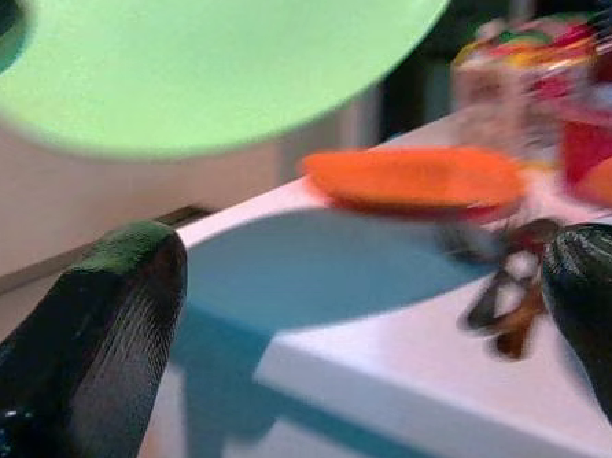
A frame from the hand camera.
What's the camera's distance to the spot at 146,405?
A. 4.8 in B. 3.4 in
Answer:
B
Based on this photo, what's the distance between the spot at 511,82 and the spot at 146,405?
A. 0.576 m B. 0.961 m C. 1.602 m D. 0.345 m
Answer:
A
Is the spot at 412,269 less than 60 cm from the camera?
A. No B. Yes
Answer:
B
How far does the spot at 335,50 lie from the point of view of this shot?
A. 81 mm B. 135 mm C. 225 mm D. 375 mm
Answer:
C
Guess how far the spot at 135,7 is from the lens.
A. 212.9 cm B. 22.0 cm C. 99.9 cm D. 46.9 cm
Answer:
B
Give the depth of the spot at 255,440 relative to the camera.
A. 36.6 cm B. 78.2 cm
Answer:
A
